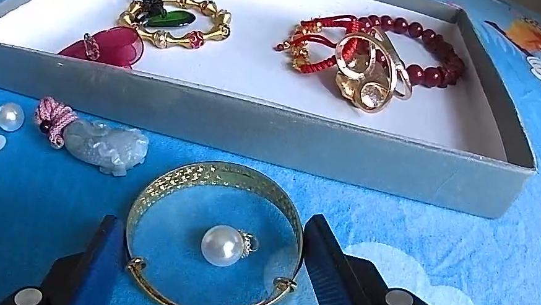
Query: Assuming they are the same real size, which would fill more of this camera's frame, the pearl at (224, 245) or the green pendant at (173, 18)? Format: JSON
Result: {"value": "the pearl"}
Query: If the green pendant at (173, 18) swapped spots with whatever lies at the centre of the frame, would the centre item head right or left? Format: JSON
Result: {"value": "left"}
